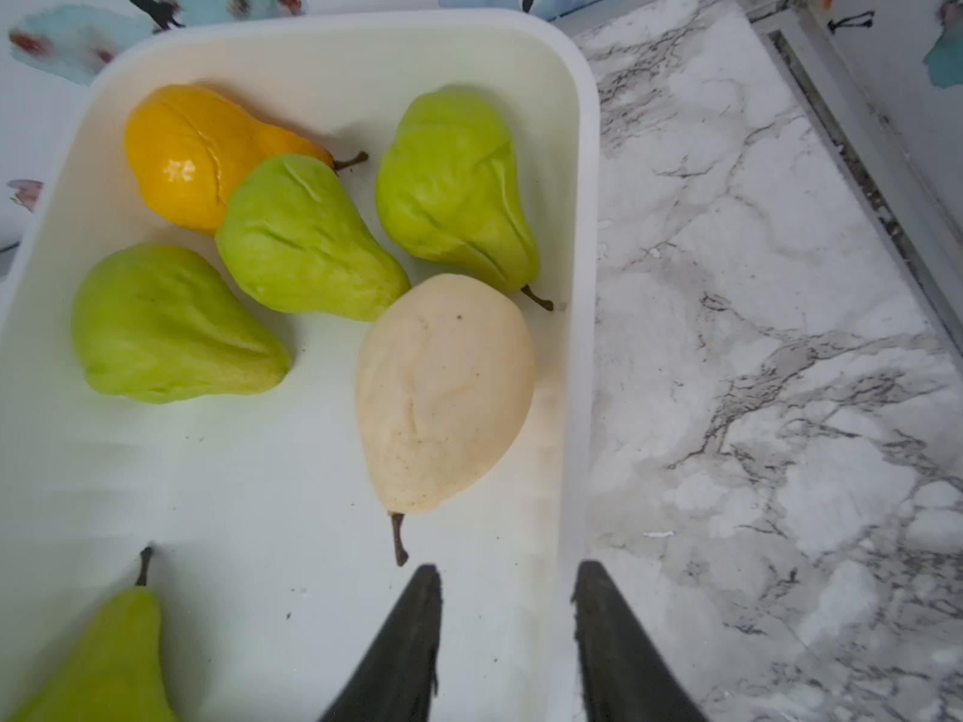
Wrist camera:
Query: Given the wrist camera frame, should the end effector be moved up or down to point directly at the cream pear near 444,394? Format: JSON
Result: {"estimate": "up"}
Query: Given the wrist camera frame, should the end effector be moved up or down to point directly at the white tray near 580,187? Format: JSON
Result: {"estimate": "up"}
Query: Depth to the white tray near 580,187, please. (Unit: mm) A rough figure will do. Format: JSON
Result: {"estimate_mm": 147}
